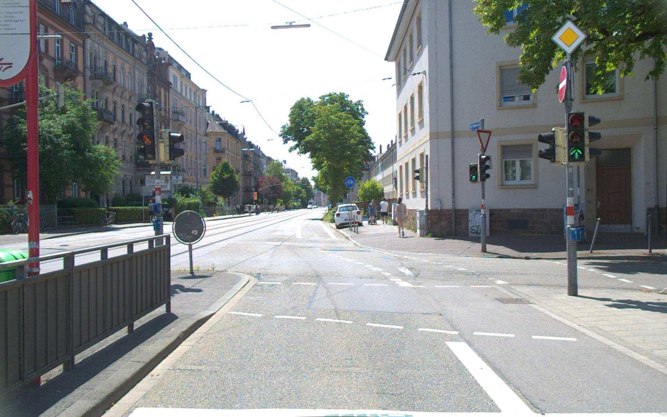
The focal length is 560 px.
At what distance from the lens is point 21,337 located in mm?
3959

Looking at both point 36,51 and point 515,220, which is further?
point 515,220

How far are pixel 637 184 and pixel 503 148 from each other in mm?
4959

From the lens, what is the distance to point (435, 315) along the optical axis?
8.06m

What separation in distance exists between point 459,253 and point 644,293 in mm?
8678

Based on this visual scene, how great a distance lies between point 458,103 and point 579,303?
49.3 ft

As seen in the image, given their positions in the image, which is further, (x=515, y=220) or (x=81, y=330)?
(x=515, y=220)

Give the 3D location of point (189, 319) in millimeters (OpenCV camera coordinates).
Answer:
(-1878, 1367, 7059)

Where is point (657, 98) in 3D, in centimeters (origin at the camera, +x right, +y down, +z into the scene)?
(1129, -359, 1991)

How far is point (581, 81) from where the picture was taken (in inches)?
831

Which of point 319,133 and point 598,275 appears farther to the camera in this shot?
point 319,133

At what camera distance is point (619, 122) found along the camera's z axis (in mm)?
20535

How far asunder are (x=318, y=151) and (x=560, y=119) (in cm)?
3225

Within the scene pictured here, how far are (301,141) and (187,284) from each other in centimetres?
5075

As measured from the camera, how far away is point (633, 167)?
68.5 feet

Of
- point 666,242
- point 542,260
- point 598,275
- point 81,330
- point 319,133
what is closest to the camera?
point 81,330

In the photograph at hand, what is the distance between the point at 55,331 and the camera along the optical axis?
4494 mm

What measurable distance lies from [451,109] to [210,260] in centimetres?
1230

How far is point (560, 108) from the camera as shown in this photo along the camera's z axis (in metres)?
21.4

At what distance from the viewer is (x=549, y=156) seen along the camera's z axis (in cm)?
978

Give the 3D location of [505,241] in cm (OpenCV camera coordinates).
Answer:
(607, 125, 2038)

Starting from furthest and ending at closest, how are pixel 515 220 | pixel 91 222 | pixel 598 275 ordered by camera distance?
pixel 91 222
pixel 515 220
pixel 598 275

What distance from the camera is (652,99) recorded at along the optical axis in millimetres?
20048
